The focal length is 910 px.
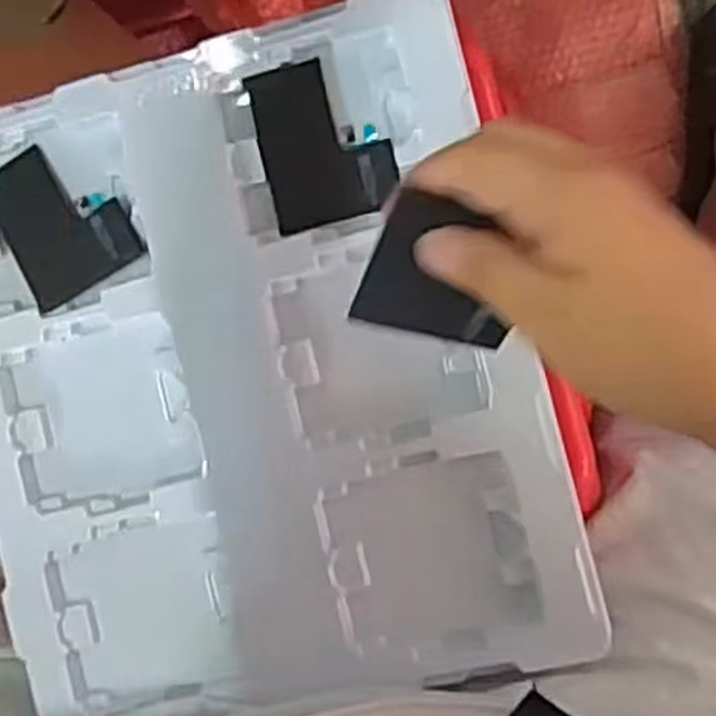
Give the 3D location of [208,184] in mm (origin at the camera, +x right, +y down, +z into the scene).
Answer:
(-72, -83, 432)

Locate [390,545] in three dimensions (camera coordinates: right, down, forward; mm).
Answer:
(15, 88, 436)

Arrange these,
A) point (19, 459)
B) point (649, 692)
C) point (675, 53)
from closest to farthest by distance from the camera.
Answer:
point (649, 692) < point (19, 459) < point (675, 53)

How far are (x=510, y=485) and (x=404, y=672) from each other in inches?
3.95

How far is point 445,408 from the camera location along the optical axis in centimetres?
42.5

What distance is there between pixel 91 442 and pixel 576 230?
0.286m

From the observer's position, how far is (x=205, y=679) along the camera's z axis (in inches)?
17.86

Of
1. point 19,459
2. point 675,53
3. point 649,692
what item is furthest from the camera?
point 675,53

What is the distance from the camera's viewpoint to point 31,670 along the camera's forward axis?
0.453m

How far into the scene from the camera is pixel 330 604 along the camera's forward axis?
437mm

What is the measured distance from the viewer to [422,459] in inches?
16.90

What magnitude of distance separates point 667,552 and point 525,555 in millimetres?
94

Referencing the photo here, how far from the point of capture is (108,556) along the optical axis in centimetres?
45.5

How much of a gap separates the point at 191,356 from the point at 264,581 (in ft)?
0.367

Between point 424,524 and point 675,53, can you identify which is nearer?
point 424,524

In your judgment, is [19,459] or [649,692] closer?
[649,692]

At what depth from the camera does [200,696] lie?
443 millimetres

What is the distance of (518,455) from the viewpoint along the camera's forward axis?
41.6cm

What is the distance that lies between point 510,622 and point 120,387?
0.216m

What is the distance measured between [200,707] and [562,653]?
0.559 ft

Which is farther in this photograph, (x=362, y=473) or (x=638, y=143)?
(x=638, y=143)

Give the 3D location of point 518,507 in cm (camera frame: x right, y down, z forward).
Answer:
(7.2, 6.7, 41.8)

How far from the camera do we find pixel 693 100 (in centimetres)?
89.1
